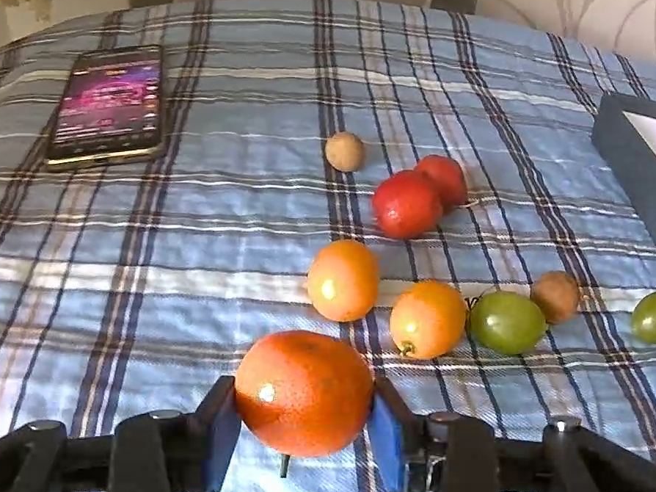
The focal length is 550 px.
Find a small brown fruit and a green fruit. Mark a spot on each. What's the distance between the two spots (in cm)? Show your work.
Small brown fruit: at (557, 294), depth ≈ 23.5 cm
Green fruit: at (508, 323), depth ≈ 22.0 cm
Gap in the image plane ≈ 3.2 cm
Depth gap = 23.5 − 22.0 = 1.5 cm
Straight-line distance = √(gap in the image plane² + depth gap²) = √(3.2² + 1.5²) = 3.5 cm
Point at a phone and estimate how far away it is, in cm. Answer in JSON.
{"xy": [108, 118], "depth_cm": 33.6}
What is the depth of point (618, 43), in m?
0.610
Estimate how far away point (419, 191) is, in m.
0.265
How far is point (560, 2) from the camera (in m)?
0.581
